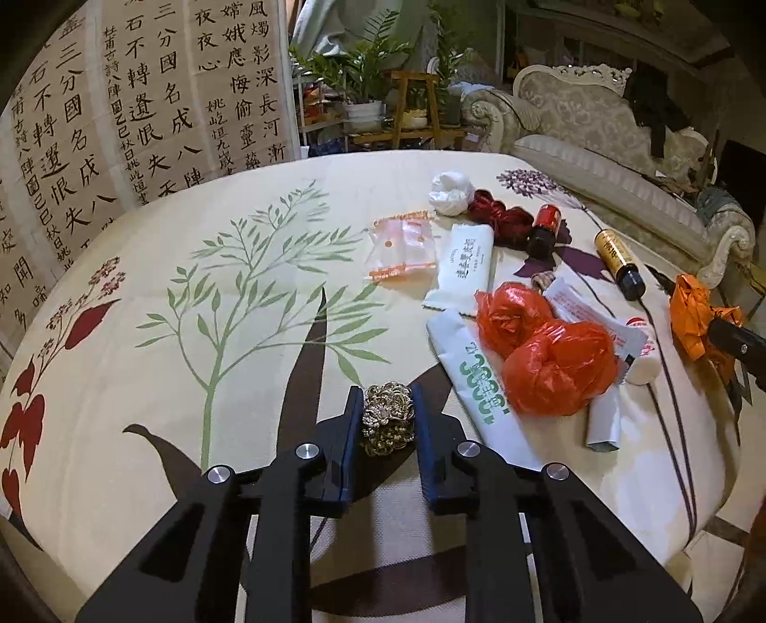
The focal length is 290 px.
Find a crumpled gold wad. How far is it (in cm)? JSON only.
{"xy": [386, 424], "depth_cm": 11.0}
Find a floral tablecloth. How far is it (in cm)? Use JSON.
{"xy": [192, 384], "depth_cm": 13.6}
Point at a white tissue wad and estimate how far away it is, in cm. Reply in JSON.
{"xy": [448, 192], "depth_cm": 23.3}
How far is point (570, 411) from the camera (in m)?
0.104
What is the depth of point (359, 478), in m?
0.108
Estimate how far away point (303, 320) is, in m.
0.168
